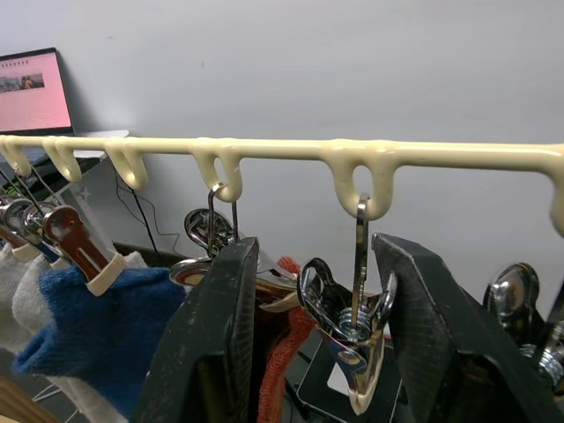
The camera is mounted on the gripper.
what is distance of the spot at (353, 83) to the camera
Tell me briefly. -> Approximately 63.5 cm.
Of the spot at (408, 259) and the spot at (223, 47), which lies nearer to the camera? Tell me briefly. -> That would be the spot at (408, 259).
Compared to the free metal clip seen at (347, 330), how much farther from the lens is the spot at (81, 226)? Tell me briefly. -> I'd say 5.8 cm.
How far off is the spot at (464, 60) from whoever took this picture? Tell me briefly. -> Roughly 54.3 cm from the viewpoint.
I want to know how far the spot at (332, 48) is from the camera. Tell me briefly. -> The spot at (332, 48) sits about 61.2 cm away.
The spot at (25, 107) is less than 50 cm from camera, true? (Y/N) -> N
